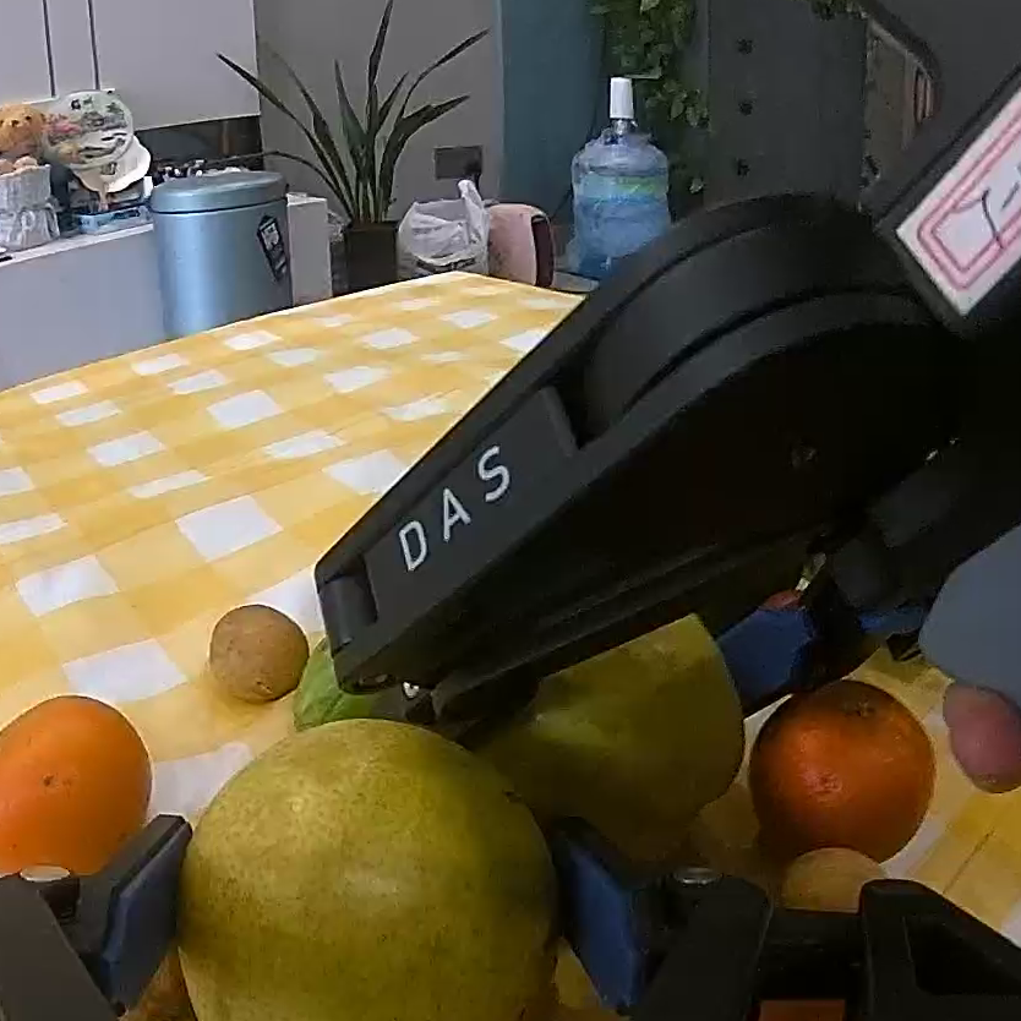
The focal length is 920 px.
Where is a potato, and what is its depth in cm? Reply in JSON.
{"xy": [255, 643], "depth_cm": 24.4}
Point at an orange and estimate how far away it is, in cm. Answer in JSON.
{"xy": [58, 786], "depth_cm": 18.5}
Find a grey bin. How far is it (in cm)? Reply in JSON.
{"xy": [222, 228], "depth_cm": 150.4}
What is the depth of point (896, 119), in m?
3.455
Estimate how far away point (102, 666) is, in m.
0.287
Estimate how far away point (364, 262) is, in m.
2.005
